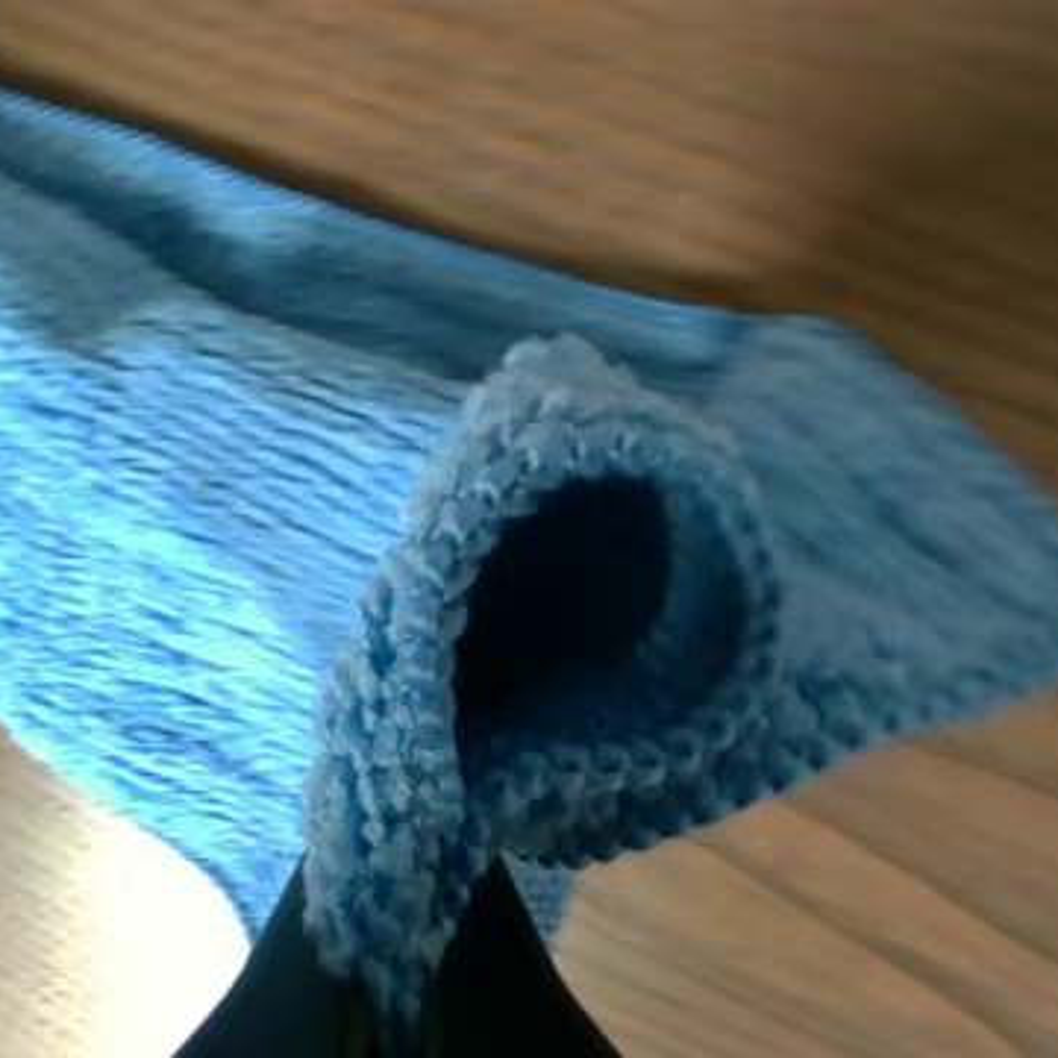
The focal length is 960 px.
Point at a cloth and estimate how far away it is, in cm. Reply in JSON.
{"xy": [86, 442], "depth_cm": 15.7}
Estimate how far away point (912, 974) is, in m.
0.155
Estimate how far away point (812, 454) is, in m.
0.137
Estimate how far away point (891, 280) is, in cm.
14.0
